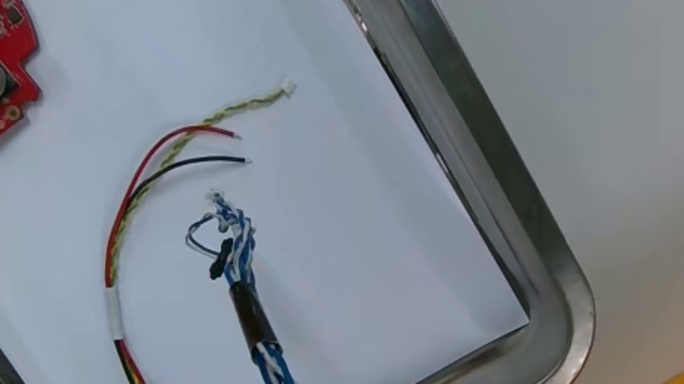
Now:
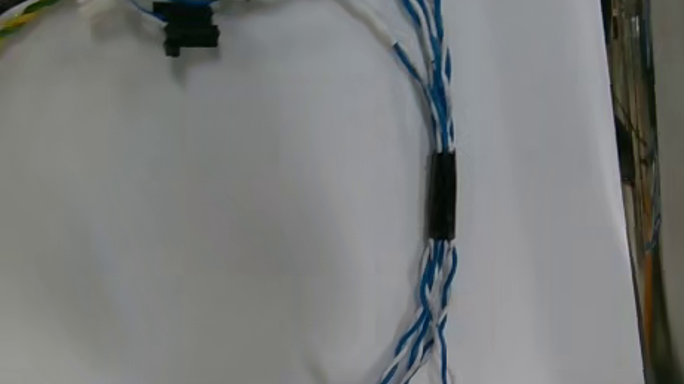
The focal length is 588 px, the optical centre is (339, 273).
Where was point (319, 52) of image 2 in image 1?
[278, 166]
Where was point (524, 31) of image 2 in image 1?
[369, 131]
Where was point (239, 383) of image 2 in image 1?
[282, 338]
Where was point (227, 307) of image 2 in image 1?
[266, 297]
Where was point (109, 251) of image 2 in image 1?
[205, 281]
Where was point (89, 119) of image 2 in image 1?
[187, 222]
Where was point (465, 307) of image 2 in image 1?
[388, 271]
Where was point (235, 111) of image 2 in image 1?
[248, 202]
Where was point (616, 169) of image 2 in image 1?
[441, 180]
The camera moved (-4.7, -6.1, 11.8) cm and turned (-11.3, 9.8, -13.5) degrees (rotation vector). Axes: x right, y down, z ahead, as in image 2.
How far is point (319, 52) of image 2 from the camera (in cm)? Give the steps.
Same point in image 1: (278, 166)
Lens distortion: small
Corrected for the turn = (278, 166) rotated by (11.3, -9.8, 13.5) degrees = (211, 10)
Disparity in x = 211 - 319 = -108 px
Pixels from centre = 211 - 339 = -128 px
Depth = (focal length × move right - pixels from centre × move ahead) / disparity = (588 × (-4.7) - (-128) × 11.8) / (-108) = (-2763.6 - (-1510.4)) / (-108) = -1253.2 / (-108) = 11.6 cm
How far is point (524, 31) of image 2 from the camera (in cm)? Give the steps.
Same point in image 1: (369, 131)
Lens distortion: small
Corrected for the turn = (369, 131) rotated by (11.3, -9.8, 13.5) degrees = (316, 1)
Disparity in x = 316 - 524 = -208 px
Pixels from centre = 316 - 339 = -23 px
Depth = (focal length × move right - pixels from centre × move ahead) / disparity = (588 × (-4.7) - (-23) × 11.8) / (-208) = (-2763.6 - (-271.4)) / (-208) = -2492.2 / (-208) = 12.0 cm
